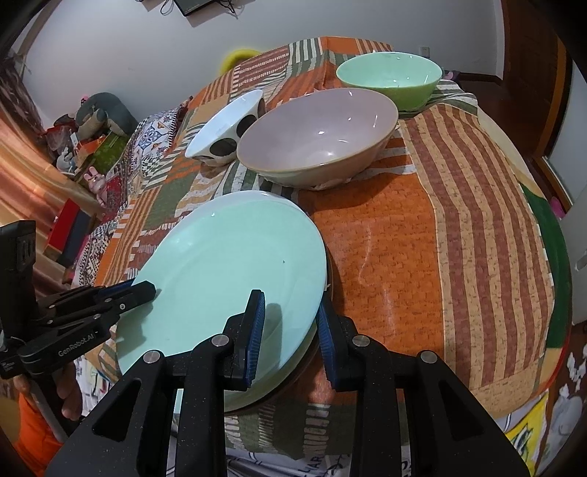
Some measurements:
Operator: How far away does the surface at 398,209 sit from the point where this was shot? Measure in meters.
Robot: 0.157 meters.
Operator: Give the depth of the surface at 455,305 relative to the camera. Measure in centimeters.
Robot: 11.8 centimeters.
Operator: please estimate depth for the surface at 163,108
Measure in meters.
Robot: 1.262 meters.
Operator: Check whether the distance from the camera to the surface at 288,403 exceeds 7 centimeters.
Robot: Yes.
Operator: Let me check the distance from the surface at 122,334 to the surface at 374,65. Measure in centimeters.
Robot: 45.4 centimeters.
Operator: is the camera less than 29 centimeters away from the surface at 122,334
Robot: Yes.
